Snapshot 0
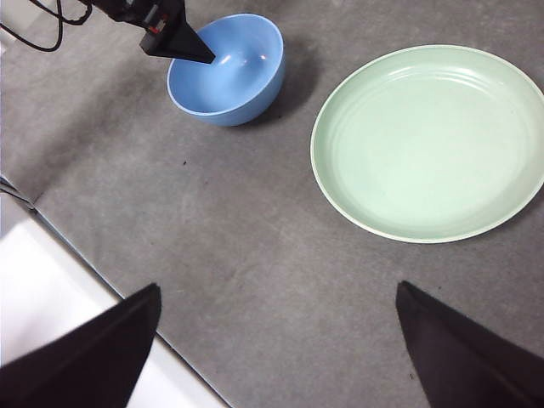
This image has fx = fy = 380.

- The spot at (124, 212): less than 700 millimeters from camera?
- yes
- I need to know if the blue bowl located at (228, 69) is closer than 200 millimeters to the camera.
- no
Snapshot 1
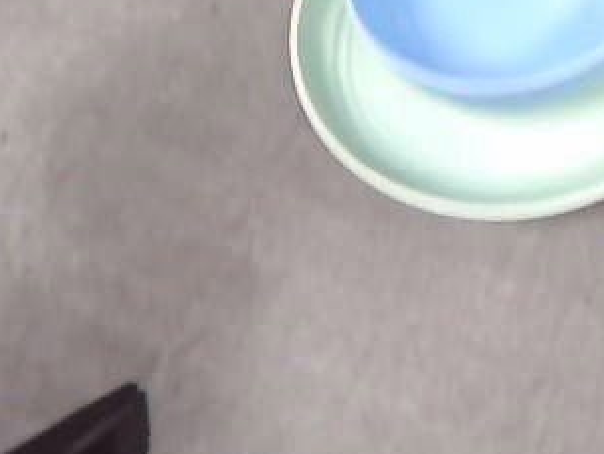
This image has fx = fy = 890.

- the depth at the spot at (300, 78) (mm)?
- 402 millimeters
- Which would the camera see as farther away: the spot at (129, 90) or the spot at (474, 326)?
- the spot at (129, 90)
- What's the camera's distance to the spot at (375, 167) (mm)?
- 381 millimeters
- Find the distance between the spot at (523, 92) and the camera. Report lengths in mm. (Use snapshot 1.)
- 360 millimeters
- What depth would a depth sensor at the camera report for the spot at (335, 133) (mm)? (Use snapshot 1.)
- 389 millimeters
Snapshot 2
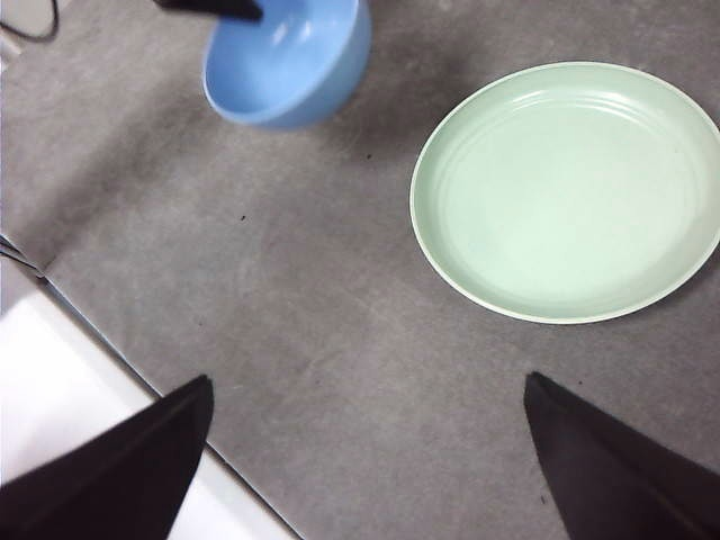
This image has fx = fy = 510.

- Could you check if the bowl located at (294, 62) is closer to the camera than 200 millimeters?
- no
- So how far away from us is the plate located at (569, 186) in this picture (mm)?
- 358 millimeters
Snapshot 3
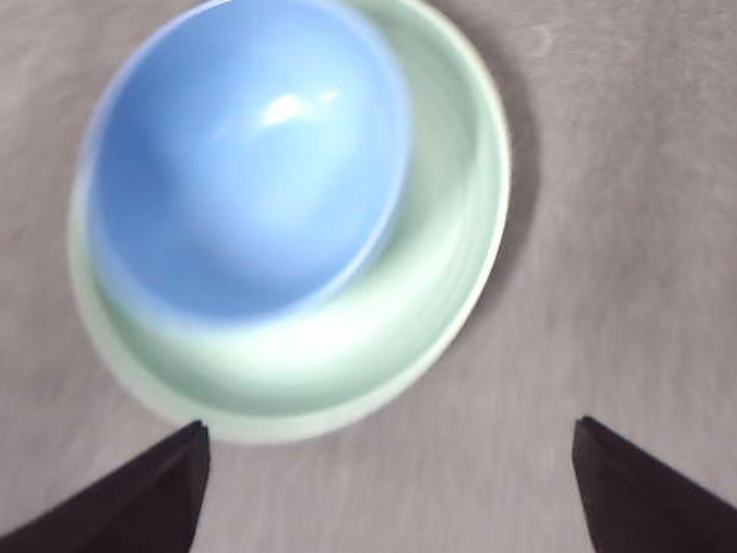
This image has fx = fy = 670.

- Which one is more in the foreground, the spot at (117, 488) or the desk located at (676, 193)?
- the spot at (117, 488)
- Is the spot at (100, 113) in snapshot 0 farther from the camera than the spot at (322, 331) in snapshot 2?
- yes
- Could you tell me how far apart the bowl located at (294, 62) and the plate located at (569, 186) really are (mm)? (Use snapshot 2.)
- 239 millimeters
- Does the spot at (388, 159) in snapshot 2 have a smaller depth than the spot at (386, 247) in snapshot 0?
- no
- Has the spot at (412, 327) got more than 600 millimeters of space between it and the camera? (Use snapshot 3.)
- no
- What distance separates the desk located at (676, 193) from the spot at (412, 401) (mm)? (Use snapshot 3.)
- 137 millimeters
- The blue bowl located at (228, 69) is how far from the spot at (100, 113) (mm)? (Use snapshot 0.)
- 196 millimeters
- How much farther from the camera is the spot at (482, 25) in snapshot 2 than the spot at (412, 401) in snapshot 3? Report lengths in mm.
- 167 millimeters
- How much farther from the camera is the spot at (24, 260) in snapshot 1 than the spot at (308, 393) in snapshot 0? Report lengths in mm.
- 130 millimeters
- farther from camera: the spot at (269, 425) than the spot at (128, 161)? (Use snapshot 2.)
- no
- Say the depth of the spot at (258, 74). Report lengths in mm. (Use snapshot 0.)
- 449 millimeters
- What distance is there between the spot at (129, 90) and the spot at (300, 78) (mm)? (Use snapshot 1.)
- 101 millimeters
